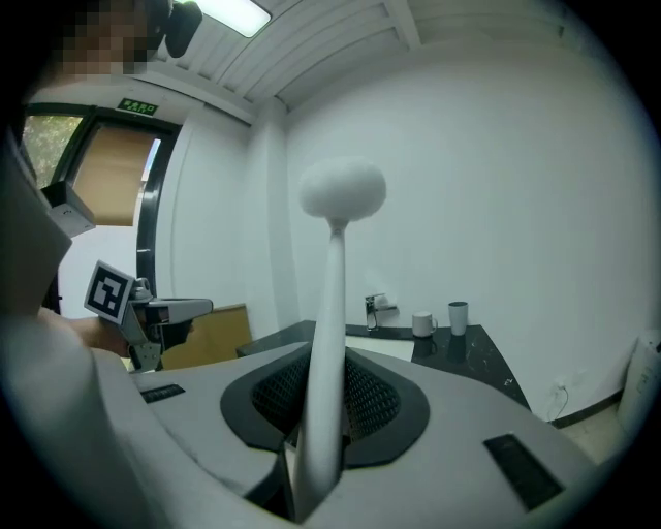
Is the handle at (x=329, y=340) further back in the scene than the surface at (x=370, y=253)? nope
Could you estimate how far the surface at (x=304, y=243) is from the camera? 116.1 cm
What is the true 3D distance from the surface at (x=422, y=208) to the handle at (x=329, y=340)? 88.0 cm
